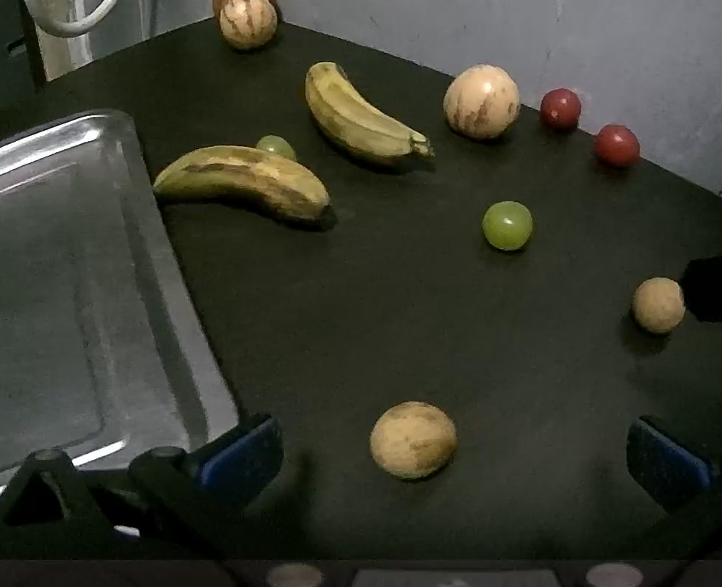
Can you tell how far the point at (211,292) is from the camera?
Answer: Looks like 25.8 cm.
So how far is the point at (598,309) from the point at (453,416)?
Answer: Roughly 10.1 cm in a straight line.
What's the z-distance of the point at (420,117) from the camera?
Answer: 38.2 cm or so.
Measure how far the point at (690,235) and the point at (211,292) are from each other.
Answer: roughly 28.5 cm
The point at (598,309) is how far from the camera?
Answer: 25.4 cm.
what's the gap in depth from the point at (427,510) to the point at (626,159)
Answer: The point at (626,159) is farther by 15.1 cm.
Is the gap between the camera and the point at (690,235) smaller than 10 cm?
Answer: no
